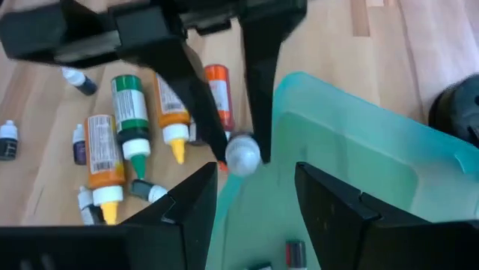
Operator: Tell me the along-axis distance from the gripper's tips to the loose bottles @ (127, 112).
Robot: 6.4 in
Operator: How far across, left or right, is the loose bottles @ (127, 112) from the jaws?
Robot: 5.2 in to the left
